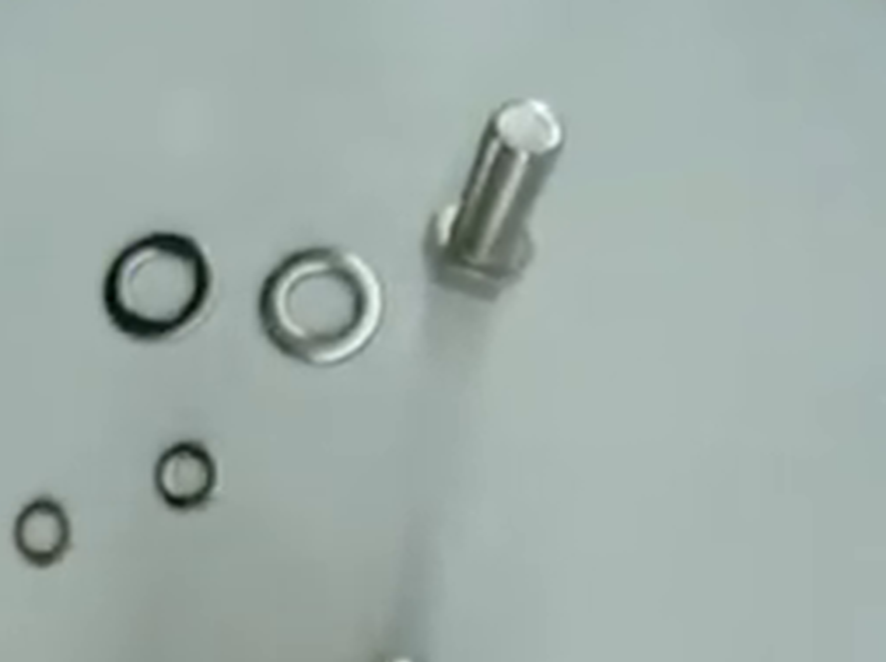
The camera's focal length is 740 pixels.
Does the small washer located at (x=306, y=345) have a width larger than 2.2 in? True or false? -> False.
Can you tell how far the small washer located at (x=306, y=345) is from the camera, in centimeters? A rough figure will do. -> Looks like 21 cm.
